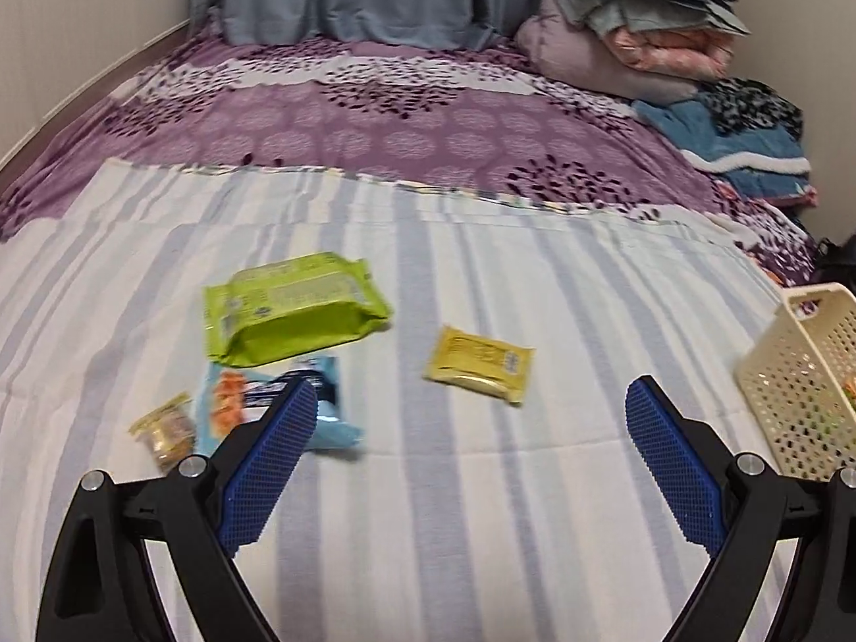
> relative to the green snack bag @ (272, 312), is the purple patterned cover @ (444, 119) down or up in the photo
Up
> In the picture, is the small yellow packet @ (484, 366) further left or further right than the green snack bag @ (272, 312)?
Right
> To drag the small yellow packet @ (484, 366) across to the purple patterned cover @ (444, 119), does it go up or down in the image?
Up
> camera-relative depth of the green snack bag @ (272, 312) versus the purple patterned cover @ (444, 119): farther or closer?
Closer
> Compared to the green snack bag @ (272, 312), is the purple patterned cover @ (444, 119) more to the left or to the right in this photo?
Right
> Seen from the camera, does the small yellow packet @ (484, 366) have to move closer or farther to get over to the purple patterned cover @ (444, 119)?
Farther
